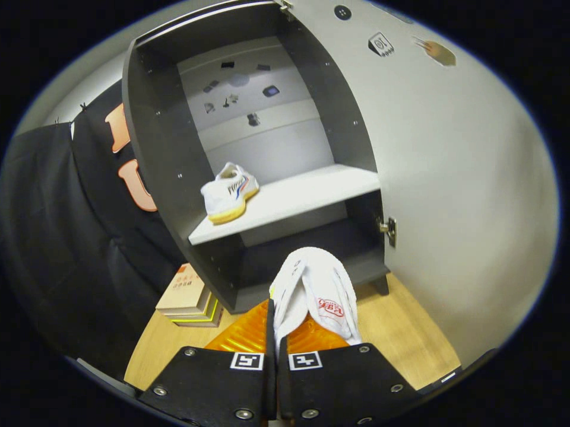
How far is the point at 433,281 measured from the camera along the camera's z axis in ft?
0.602

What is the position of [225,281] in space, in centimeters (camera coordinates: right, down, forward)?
(-11.3, 15.2, 34.3)

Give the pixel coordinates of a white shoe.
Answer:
(316, 296)

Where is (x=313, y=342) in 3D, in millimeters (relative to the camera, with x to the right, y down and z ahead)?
(16, 78, 81)

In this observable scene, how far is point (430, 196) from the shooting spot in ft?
0.560

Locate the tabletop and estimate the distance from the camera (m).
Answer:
(404, 338), 0.239 m

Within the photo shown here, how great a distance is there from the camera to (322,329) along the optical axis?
0.306 feet

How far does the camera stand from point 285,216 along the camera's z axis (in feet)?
0.913

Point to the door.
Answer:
(456, 178)

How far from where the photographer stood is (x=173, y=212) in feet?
0.840

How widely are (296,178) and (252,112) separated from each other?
0.813ft

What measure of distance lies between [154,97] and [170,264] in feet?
2.549

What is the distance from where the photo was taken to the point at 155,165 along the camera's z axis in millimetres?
237

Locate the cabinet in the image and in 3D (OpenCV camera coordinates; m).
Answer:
[157, 172], at (-0.189, -0.074, 0.241)

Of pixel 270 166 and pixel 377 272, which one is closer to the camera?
pixel 377 272

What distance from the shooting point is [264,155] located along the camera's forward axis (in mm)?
501

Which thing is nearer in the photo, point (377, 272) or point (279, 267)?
point (377, 272)

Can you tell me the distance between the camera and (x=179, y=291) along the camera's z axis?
1.395 feet

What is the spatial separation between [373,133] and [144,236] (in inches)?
35.44

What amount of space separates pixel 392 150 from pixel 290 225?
396mm

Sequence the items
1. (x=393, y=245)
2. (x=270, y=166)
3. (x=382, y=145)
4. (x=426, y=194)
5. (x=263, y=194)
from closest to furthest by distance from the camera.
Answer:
(x=426, y=194)
(x=382, y=145)
(x=393, y=245)
(x=263, y=194)
(x=270, y=166)
